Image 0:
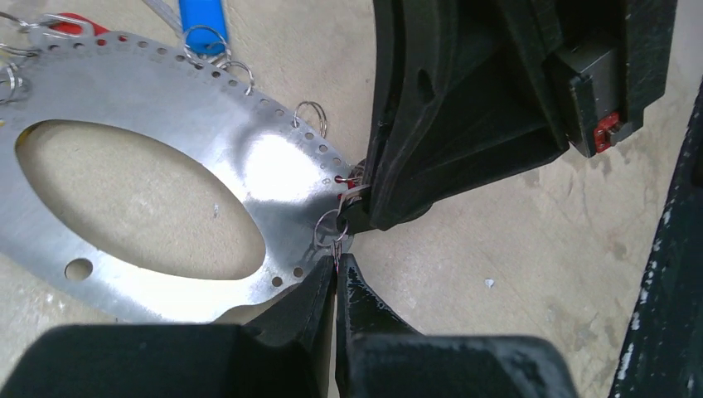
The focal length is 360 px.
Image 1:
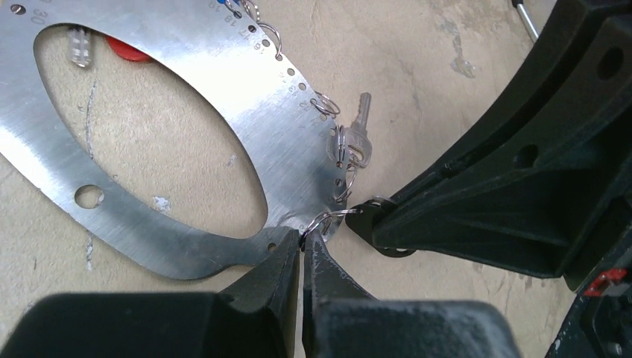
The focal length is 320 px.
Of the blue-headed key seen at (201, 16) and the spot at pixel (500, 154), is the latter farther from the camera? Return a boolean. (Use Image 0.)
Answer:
False
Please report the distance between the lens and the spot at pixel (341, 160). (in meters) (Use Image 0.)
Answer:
0.185 m
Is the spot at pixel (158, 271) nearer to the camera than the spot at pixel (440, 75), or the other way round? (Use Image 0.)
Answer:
The spot at pixel (440, 75)
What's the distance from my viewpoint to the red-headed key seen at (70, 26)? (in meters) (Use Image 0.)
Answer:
0.172 m
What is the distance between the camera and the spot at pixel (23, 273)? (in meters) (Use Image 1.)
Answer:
0.107 m
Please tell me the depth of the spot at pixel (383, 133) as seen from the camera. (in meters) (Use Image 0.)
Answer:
0.127 m
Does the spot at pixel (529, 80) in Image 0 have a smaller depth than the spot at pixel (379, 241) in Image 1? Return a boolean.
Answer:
True
